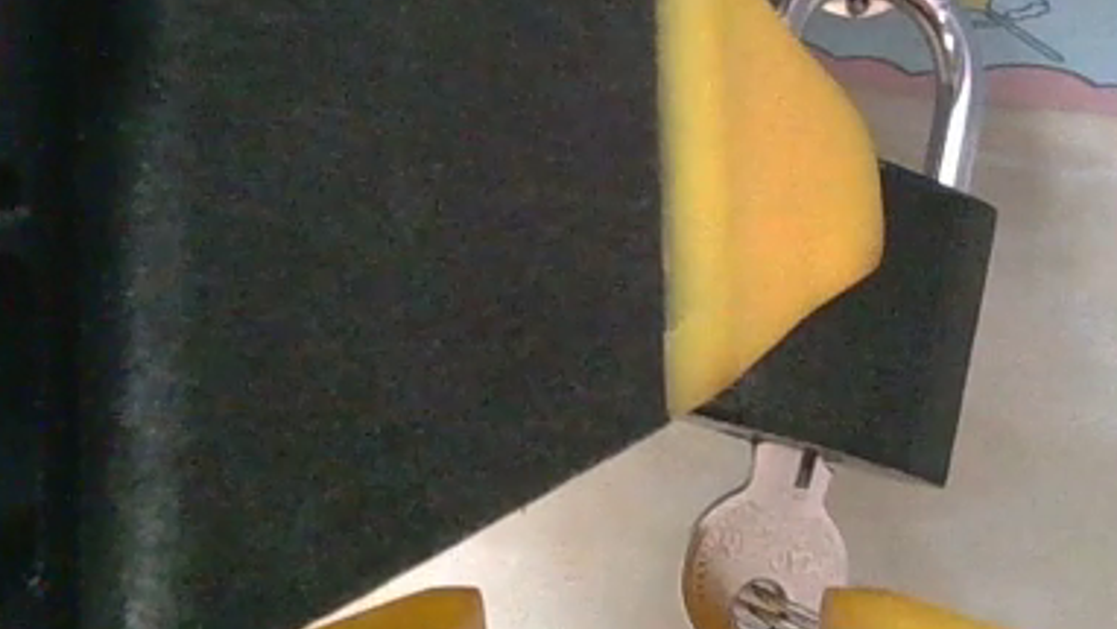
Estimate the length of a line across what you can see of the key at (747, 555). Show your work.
Physical size ≈ 1.5 cm
Endpoints: (685, 555), (846, 555)
Size in the image = 846 − 685 = 161 px
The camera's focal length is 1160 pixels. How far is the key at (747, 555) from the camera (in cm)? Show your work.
Distance from the camera = focal length × physical size / size in the image = 1160 × 1.5 / 161 = 10.8 cm
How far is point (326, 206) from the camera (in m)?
0.06
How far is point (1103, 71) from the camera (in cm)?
14.0
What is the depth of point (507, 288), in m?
0.07
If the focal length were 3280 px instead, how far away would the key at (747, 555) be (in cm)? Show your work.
Distance from the camera = focal length × physical size / size in the image = 3280 × 1.5 / 161 = 30.6 cm
